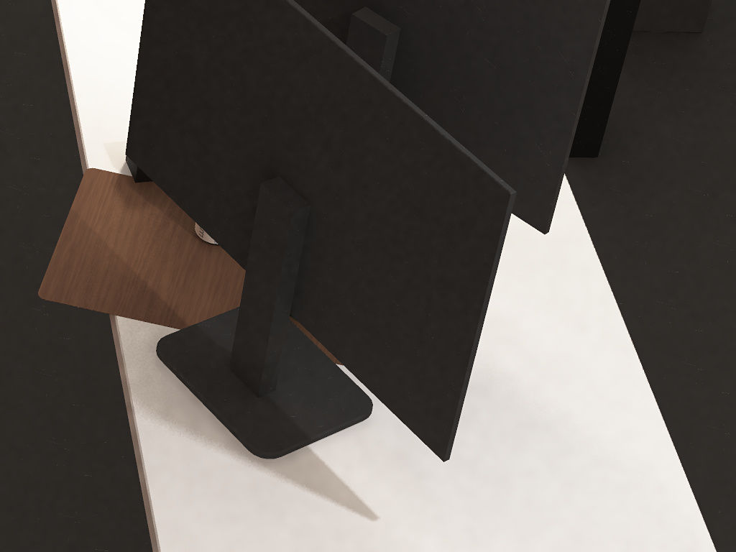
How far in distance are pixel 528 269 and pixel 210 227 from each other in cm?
45.5

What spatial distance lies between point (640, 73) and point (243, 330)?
2177 mm

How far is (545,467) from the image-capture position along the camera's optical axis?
2931 millimetres

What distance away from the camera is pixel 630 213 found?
4.594m

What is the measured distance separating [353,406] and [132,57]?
69.6 cm

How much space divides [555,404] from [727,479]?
3.793 feet

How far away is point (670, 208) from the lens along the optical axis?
4.623 metres

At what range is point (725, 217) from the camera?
182.26 inches

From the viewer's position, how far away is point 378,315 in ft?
8.979

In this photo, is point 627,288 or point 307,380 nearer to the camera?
point 307,380

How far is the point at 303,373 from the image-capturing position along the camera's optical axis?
2970 millimetres

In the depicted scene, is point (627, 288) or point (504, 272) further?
point (627, 288)

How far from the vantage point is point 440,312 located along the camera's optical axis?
8.688 ft

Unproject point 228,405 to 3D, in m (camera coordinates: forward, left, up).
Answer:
(2.909, 0.155, -0.144)

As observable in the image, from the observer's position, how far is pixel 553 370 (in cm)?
306.0

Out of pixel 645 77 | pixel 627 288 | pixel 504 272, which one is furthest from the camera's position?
pixel 645 77

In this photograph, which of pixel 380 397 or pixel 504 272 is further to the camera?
pixel 504 272

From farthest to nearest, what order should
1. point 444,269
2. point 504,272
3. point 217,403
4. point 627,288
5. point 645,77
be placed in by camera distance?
1. point 645,77
2. point 627,288
3. point 504,272
4. point 217,403
5. point 444,269

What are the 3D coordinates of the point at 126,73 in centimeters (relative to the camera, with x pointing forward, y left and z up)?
(337.2, 31.3, 26.2)

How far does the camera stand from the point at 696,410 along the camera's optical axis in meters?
4.218

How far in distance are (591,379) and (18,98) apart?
179.0cm

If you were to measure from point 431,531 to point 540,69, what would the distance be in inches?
21.11

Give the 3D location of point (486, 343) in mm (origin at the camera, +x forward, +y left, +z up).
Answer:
(3078, -140, -79)
